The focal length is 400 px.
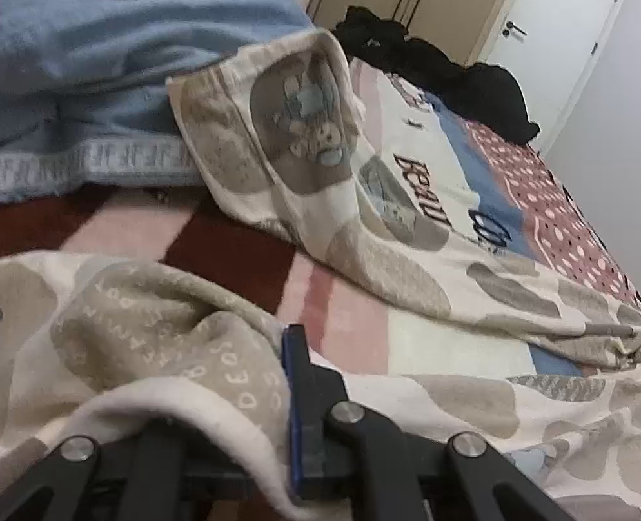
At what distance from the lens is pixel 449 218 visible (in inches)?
17.25

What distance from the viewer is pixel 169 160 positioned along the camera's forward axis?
24.1 cm

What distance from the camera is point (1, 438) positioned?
0.098 metres

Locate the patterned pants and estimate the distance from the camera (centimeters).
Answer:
(402, 250), 34.2 centimeters

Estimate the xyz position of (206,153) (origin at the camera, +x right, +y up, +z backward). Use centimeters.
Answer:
(-7.5, 7.1, -24.9)

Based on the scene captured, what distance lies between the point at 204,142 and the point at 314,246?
0.103m

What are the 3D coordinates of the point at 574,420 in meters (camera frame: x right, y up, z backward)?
(0.174, -0.109, -0.210)

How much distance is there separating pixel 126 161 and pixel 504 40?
2819 millimetres

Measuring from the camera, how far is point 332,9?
1.726 m

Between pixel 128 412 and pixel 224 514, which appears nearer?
pixel 128 412

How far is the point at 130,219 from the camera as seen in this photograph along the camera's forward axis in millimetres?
241

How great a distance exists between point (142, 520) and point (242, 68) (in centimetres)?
26.7

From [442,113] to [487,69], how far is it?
25.1 centimetres

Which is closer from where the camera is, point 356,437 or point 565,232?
point 356,437

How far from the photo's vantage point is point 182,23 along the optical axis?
9.04 inches

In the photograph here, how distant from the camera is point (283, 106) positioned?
26.3cm

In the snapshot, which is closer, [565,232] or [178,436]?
[178,436]

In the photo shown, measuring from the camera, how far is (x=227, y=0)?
0.260m
